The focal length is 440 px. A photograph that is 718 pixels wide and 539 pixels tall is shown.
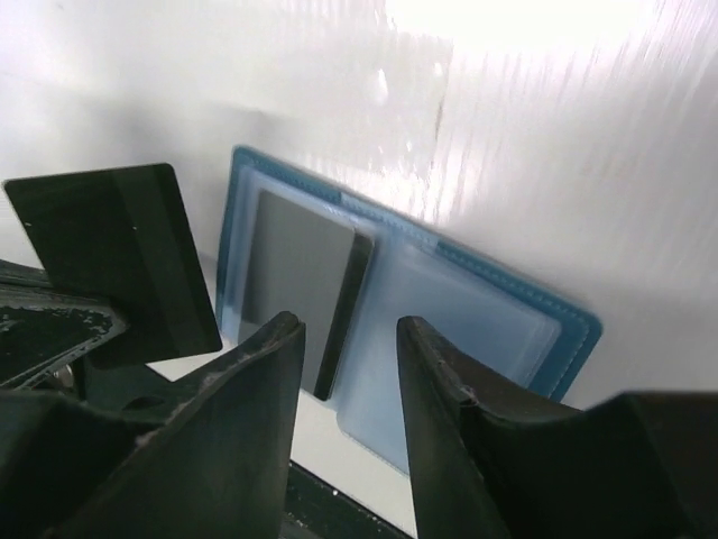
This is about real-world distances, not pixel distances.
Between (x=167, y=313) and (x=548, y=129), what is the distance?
153 millimetres

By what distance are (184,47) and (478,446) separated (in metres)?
0.203

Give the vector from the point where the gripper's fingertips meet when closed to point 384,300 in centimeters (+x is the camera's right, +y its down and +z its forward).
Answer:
(1.3, -0.6, 1.8)

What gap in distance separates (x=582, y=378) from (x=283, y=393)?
10.0 cm

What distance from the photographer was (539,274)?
0.143 meters

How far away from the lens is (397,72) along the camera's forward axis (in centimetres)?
14.7

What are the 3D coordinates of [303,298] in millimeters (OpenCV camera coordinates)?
(-23, 14, 188)

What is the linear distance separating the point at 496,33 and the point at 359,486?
0.207 metres

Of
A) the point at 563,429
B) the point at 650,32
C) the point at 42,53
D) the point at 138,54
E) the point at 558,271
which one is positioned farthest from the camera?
the point at 42,53

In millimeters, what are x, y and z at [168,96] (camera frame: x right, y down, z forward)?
(-88, -80, 206)

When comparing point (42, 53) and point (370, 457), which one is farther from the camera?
point (42, 53)

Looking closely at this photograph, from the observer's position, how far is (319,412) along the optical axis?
0.720ft

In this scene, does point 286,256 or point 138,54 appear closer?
point 286,256

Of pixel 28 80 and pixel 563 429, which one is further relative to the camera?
pixel 28 80

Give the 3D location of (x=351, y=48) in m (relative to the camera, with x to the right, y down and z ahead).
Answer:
(-0.002, -0.076, 0.152)

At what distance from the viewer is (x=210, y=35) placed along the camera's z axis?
18.2 centimetres

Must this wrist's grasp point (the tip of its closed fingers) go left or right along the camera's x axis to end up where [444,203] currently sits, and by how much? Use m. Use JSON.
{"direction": "right", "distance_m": 0.033}

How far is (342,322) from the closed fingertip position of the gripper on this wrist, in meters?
0.033

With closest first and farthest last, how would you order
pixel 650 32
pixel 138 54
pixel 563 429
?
pixel 563 429 → pixel 650 32 → pixel 138 54

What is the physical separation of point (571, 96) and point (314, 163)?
94 mm

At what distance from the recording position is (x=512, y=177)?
138 millimetres

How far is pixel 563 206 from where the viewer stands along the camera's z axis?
0.133 meters

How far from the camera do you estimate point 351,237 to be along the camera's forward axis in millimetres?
165

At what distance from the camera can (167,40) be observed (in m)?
0.195

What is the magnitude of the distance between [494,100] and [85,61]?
8.51 inches

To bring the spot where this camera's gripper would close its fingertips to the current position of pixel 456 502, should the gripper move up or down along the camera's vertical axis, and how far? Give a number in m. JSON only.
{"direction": "down", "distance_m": 0.017}

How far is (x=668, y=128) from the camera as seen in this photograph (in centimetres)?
11.4
